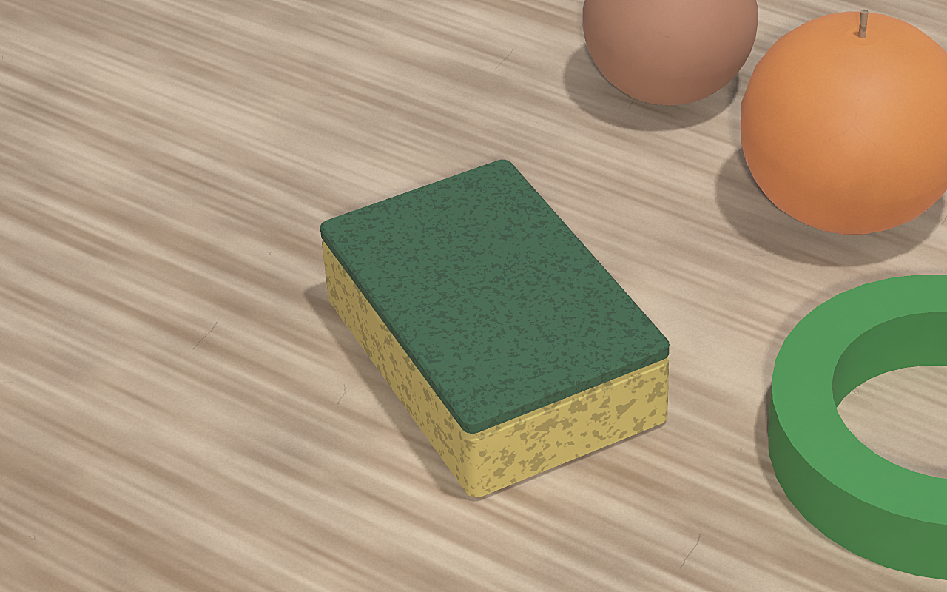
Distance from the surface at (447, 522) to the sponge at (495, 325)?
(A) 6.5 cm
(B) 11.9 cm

A

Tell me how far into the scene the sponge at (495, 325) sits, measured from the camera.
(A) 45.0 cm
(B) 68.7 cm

B

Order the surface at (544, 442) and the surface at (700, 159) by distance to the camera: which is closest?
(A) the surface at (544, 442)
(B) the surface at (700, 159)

A

